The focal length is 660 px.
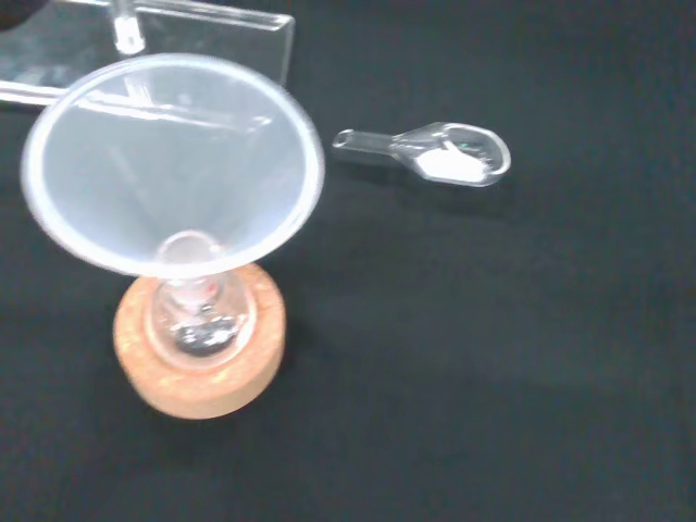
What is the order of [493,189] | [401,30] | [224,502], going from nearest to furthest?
[224,502] < [493,189] < [401,30]

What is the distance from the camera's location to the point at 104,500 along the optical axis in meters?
0.306

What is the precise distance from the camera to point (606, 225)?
415 mm

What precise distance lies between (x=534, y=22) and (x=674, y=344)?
259mm

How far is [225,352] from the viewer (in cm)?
31.5

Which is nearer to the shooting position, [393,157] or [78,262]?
[78,262]

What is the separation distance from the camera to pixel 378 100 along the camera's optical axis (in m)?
0.443

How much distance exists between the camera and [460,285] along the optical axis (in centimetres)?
38.3

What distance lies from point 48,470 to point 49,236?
12.7cm

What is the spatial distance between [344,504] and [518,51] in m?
0.336

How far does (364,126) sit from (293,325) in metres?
0.148

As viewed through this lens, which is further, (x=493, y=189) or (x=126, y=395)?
(x=493, y=189)

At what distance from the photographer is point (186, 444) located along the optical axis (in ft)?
1.057

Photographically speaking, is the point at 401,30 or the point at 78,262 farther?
the point at 401,30

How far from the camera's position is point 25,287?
35.1 centimetres

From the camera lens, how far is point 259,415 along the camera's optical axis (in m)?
0.333

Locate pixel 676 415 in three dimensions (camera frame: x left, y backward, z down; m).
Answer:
(-0.175, -0.359, 0.083)

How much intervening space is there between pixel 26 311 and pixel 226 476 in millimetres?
135

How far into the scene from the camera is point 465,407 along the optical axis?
0.347 meters

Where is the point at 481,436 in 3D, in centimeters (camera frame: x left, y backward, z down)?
(-6.7, -34.1, 8.9)

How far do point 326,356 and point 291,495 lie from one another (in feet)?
0.236

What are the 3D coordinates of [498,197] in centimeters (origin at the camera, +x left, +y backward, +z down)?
(-9.2, -41.6, -4.1)

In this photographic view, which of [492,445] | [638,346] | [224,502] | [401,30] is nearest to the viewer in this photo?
[224,502]
